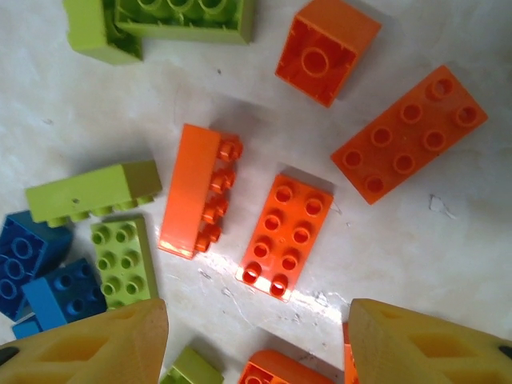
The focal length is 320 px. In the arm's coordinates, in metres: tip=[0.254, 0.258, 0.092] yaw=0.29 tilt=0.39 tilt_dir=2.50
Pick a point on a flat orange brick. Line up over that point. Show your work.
Flat orange brick: pixel (286, 232)
Where the gripper would land: (290, 244)
Error right in the picture ≈ -0.002 m
Error up in the picture ≈ 0.006 m
Picture right, in the arm's axes = (cos(yaw), sin(yaw)) = (cos(0.29), sin(0.29)) = (0.958, 0.286)
Picture up, in the arm's axes = (-sin(yaw), cos(yaw)) = (-0.286, 0.958)
Move = error right · picture right + error up · picture up = -0.002 · (0.958, 0.286) + 0.006 · (-0.286, 0.958) = (-0.004, 0.005) m
Goal = tip + move = (0.254, 0.258) + (-0.004, 0.005) = (0.250, 0.263) m
Length of the move = √((-0.004)² + 0.005²) = 0.006 m
Lined up to begin with (within 0.02 m)? 0.006 < 0.02, so yes
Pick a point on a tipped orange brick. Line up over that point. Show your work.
Tipped orange brick: pixel (192, 192)
Where the gripper would land: (290, 244)
Error right in the picture ≈ -0.044 m
Error up in the picture ≈ 0.029 m
Picture right, in the arm's axes = (cos(yaw), sin(yaw)) = (cos(0.29), sin(0.29)) = (0.958, 0.286)
Picture up, in the arm's axes = (-sin(yaw), cos(yaw)) = (-0.286, 0.958)
Move = error right · picture right + error up · picture up = -0.044 · (0.958, 0.286) + 0.029 · (-0.286, 0.958) = (-0.050, 0.015) m
Goal = tip + move = (0.254, 0.258) + (-0.050, 0.015) = (0.204, 0.273) m
Length of the move = √((-0.050)² + 0.015²) = 0.052 m
Lined up to begin with (within 0.02 m)? 0.052 ≥ 0.02, so no
